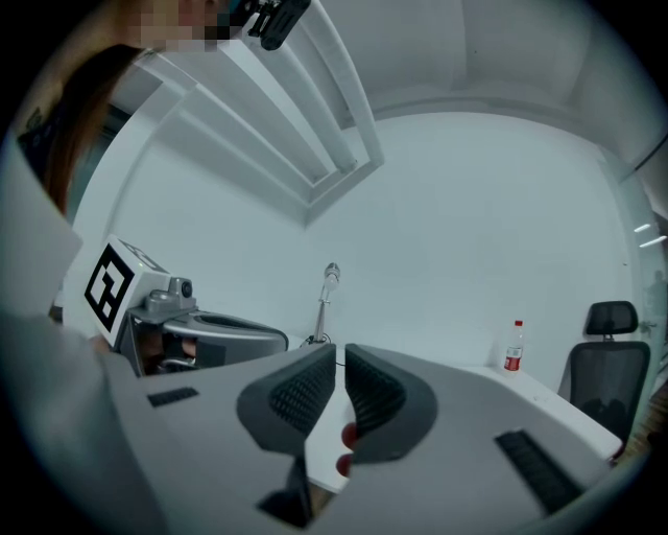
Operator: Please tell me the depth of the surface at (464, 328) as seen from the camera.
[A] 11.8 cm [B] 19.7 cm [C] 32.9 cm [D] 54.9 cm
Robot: [D]
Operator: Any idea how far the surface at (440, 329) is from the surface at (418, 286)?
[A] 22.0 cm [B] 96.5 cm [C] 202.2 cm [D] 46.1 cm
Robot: [A]
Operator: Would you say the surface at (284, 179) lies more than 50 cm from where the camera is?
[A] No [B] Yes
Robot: [B]
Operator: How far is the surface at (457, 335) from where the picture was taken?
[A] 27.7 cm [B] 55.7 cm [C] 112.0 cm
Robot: [B]
